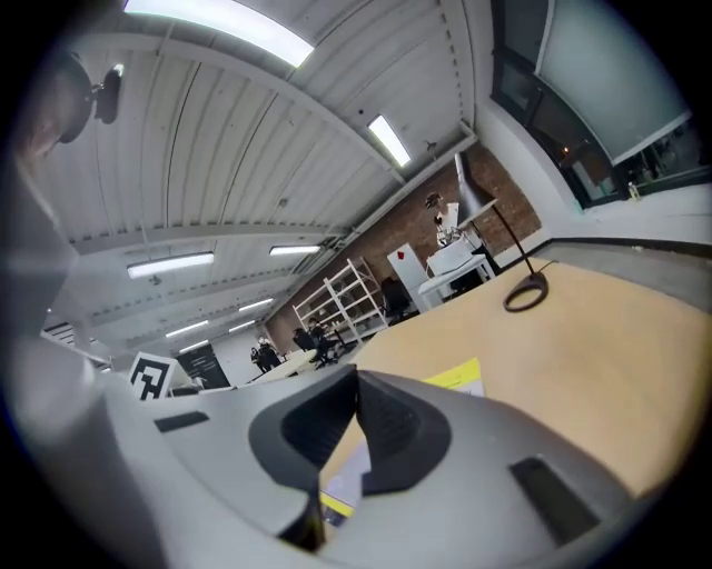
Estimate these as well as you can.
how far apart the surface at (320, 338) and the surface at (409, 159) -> They're about 3.952 meters apart.
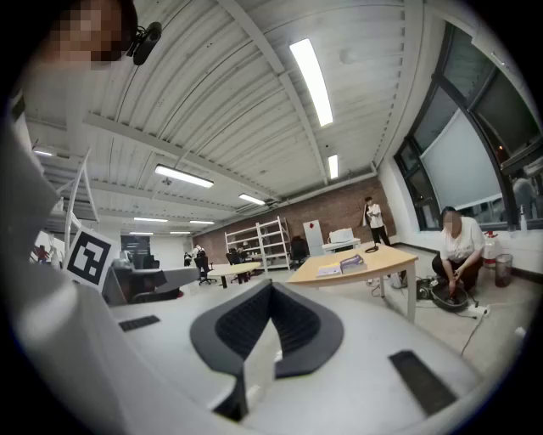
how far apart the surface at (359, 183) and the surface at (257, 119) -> They're about 4.077 meters apart.
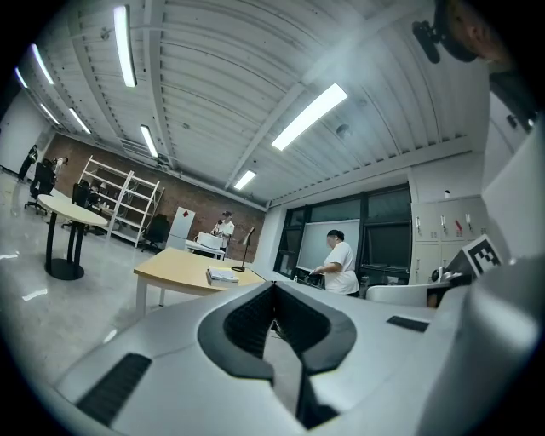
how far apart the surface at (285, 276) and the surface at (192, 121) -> They're about 4.336 meters apart.
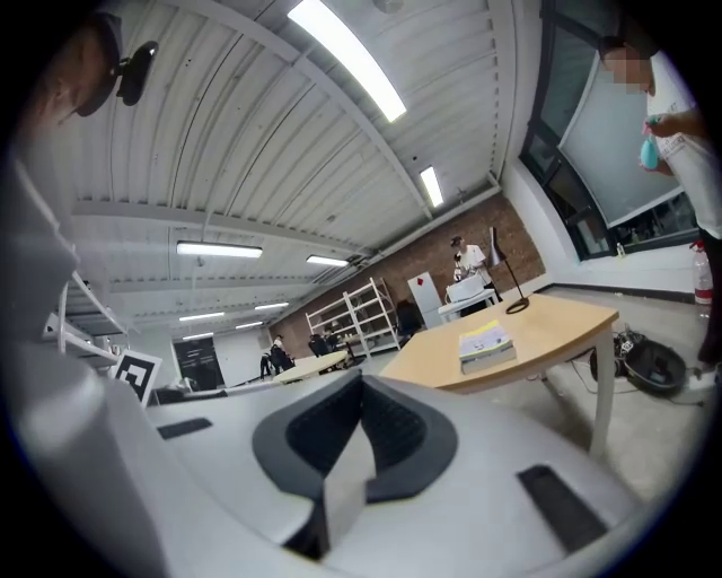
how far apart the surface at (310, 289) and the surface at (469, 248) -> They're about 4.538 meters apart.
